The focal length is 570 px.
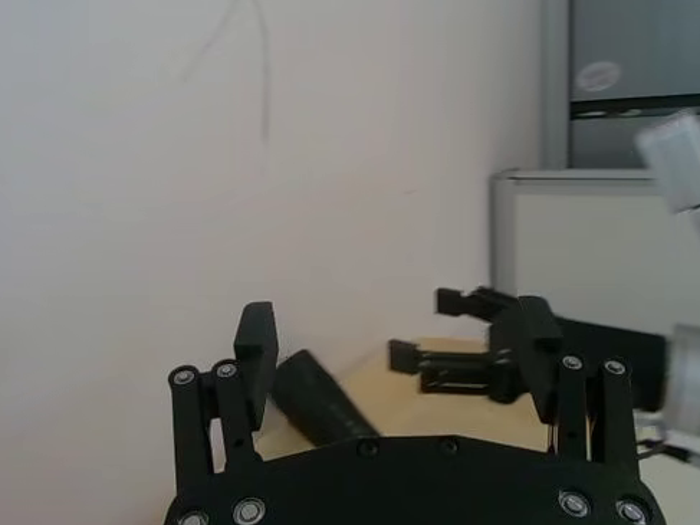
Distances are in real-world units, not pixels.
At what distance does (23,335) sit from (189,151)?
0.451 ft

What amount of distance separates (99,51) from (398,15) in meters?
0.33

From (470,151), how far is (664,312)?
0.36m

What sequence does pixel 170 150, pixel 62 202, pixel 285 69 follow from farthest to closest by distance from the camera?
pixel 285 69, pixel 170 150, pixel 62 202

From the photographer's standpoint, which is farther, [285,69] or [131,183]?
[285,69]

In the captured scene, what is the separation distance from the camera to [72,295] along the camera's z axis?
306 mm

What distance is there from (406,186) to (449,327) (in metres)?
0.26

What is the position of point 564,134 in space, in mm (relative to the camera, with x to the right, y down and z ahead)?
(403, -241, 1036)

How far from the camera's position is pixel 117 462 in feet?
1.14

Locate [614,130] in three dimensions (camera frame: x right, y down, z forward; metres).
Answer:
(0.491, -0.245, 1.016)

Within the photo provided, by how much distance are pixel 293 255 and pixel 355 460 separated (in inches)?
13.37

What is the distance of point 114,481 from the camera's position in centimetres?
35.0

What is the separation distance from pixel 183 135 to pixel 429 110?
35.3 centimetres

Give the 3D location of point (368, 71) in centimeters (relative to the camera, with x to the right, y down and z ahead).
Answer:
(1.7, -17.3, 50.7)

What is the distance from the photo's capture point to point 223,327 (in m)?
0.41

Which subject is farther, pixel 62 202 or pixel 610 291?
pixel 610 291

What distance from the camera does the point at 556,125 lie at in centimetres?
103.7

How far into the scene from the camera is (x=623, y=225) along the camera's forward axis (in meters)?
0.79

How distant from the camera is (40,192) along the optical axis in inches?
11.03

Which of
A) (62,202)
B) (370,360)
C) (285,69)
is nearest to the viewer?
(62,202)

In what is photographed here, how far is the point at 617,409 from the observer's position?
139 millimetres

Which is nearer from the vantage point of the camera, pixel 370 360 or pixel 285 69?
pixel 285 69

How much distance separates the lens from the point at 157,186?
1.103 ft
